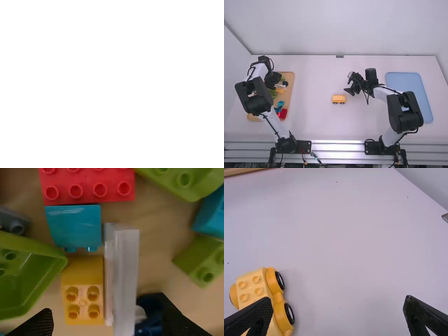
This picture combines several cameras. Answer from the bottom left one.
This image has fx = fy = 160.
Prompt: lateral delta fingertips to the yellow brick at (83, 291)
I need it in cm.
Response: 1.8 cm to the left, roughly.

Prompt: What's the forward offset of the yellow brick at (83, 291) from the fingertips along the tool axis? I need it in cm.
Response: Close to 2.7 cm.

